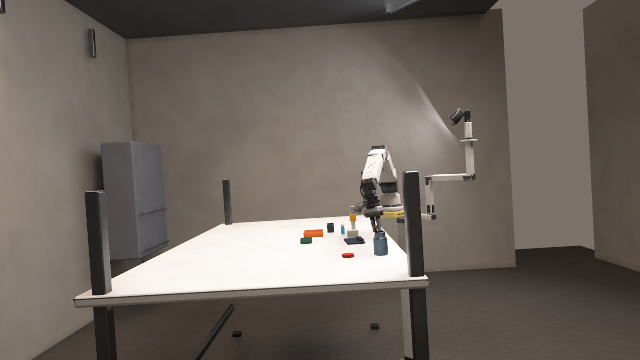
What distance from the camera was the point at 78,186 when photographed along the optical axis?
392.7cm

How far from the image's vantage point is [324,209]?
16.575 ft

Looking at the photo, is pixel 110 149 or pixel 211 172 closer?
pixel 110 149

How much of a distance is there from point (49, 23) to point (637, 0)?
550.0 centimetres

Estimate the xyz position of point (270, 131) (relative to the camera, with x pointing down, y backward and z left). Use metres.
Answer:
(-0.569, -5.045, 0.581)

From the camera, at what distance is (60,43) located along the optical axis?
379.2 cm

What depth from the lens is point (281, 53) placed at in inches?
197.68

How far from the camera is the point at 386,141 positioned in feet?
16.466

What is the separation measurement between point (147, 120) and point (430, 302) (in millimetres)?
3727

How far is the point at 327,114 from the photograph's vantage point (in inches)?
197.88

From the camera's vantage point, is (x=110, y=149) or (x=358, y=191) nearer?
(x=110, y=149)

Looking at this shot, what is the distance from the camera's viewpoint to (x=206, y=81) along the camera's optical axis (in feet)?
16.558

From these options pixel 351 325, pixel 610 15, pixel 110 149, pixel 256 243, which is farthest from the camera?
pixel 610 15

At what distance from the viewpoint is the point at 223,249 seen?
2.217 metres

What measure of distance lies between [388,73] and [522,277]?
2679mm

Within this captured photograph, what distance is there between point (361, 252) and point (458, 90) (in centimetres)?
365.5

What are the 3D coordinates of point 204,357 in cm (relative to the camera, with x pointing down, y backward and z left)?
(125.3, -303.5, 81.5)

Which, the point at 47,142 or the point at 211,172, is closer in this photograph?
the point at 47,142

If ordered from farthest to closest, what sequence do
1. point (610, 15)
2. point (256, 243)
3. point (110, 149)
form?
point (610, 15), point (110, 149), point (256, 243)

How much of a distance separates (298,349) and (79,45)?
11.260ft

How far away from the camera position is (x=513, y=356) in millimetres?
2750

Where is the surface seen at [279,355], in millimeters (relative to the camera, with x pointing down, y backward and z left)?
(1220, -2989, 282)

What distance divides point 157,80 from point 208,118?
0.749 metres
